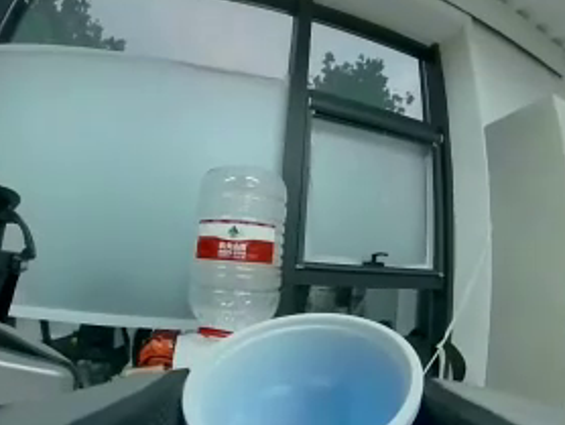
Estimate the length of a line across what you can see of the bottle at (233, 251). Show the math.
Actual span ≈ 20.1 cm
Opposite edges: (196, 249), (279, 255)
Span in pixels = √((279 - 196)² + (255 - 249)²) = 83 px
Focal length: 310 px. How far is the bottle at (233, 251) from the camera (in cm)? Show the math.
Depth = focal length × actual span / span in pixels = 310 × 20.1 / 83 = 75.1 cm
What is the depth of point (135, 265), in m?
1.13
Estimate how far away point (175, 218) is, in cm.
119.4
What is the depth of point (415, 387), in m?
0.08
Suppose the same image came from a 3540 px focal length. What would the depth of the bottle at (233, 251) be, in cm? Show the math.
Depth = focal length × actual span / span in pixels = 3540 × 20.1 / 83 = 857.3 cm
